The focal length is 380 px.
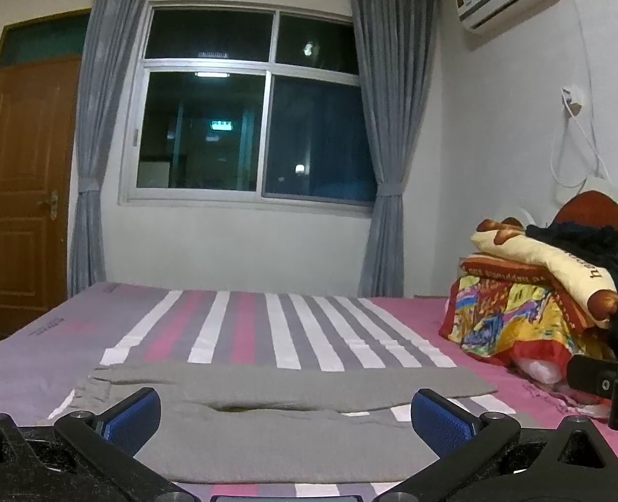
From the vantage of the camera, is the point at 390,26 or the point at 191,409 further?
the point at 390,26

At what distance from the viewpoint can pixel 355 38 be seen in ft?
7.606

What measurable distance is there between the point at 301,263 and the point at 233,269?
418 millimetres

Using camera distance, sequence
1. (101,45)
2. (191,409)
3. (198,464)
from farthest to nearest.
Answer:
(101,45), (191,409), (198,464)

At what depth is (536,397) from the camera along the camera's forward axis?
2.392 feet

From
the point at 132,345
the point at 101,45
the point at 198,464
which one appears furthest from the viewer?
the point at 101,45

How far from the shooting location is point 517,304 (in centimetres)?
95.5

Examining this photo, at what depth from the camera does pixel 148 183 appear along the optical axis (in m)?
2.199

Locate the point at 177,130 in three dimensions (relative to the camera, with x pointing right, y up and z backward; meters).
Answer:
(-0.811, 0.782, -2.223)

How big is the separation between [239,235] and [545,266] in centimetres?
176.3

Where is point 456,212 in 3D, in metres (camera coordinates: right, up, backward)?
(0.943, 0.262, -2.315)

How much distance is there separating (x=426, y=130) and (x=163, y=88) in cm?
176.2

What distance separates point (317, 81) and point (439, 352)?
199.4cm

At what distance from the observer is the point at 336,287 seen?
2.424m

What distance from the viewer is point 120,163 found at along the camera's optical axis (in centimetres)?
211.3

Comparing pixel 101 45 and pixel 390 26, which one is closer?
pixel 101 45

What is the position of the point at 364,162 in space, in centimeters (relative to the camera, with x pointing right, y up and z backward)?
(37.2, 59.5, -248.1)

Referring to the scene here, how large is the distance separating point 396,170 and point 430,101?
2.043 ft

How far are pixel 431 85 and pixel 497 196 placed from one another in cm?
105.9

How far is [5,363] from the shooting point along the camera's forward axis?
23.68 inches

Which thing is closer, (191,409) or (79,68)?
(191,409)

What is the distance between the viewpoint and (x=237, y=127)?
2305 mm

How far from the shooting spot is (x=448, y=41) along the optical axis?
7.547 ft
